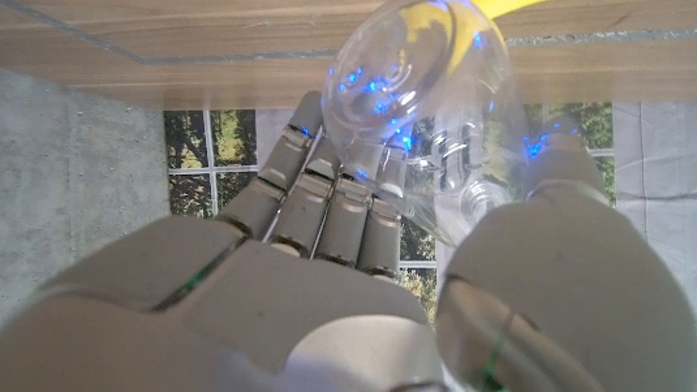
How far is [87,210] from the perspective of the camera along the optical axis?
0.591 metres

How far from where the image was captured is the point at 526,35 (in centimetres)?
28.2

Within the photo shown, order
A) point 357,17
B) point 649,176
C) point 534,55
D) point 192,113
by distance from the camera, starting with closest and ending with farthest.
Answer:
1. point 357,17
2. point 534,55
3. point 649,176
4. point 192,113

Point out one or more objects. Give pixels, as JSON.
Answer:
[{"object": "bottle", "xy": [414, 93]}]

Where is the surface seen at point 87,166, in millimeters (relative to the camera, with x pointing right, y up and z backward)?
(-472, 51, -592)

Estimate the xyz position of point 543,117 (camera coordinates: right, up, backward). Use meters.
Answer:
(0.376, 0.139, -0.520)

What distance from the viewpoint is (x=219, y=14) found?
0.957 ft

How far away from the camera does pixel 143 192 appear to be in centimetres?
69.2

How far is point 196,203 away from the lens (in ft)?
2.385

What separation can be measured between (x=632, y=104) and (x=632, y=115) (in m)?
0.018

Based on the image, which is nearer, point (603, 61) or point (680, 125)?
point (603, 61)

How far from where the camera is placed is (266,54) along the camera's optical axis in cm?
37.3

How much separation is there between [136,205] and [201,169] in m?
0.139

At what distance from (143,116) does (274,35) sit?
518 millimetres

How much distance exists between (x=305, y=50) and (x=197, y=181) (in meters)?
0.489

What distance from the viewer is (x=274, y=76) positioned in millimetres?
450

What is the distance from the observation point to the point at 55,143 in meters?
0.545

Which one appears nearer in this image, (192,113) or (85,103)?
(85,103)
